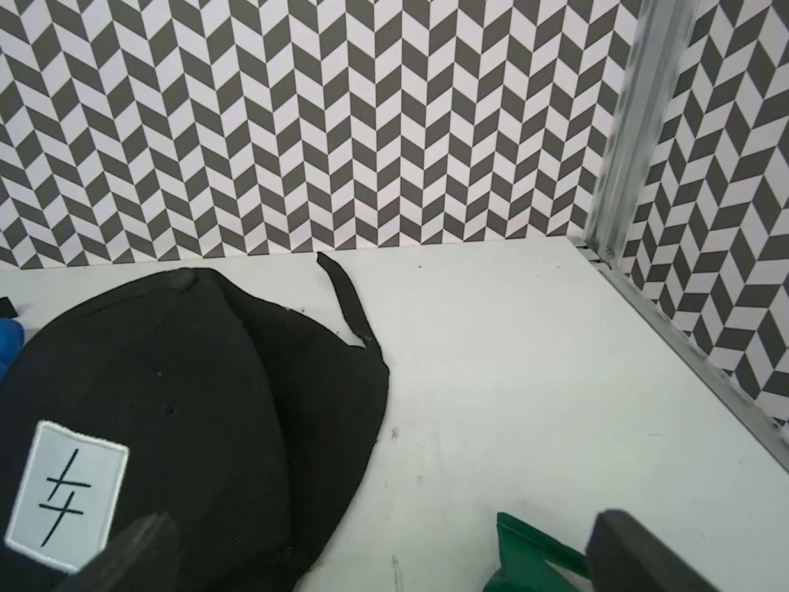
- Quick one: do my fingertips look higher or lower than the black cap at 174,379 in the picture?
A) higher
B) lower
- B
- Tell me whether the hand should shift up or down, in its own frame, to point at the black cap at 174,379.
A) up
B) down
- B
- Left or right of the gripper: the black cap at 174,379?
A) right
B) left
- B
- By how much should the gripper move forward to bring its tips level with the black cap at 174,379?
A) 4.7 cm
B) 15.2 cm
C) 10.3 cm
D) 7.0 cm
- C
